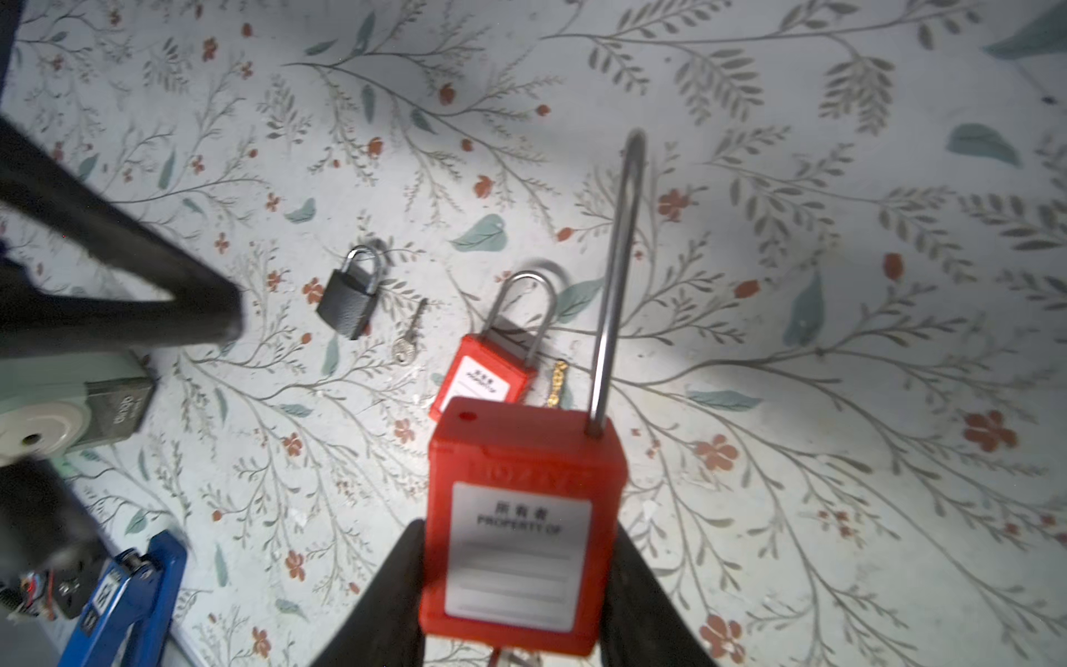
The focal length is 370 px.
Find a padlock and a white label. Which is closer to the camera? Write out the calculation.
Padlock: at (490, 373), depth ~ 18.0 cm
White label: at (520, 536), depth ~ 7.3 cm
Comparison: 7.3 < 18.0
Closer: white label
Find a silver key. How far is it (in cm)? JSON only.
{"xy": [405, 348], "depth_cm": 21.9}
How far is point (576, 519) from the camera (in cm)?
7.1
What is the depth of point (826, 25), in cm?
15.3
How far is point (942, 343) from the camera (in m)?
0.140
